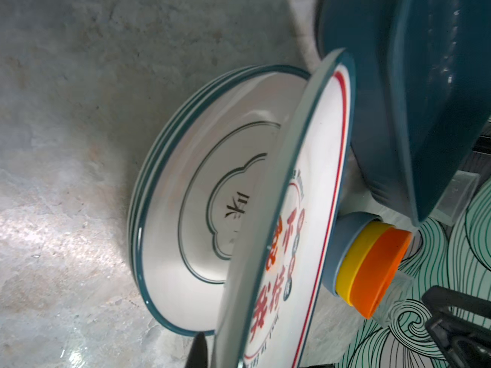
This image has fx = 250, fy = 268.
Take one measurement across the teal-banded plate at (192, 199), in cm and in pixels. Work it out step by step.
Physical size ≈ 14.7 cm
Edges: (152, 314), (246, 67)
Size in the image = √((246 − 152)² + (314 − 67)²) = 264 px
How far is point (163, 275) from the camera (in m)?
0.165
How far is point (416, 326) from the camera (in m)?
0.673
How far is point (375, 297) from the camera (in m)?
0.278
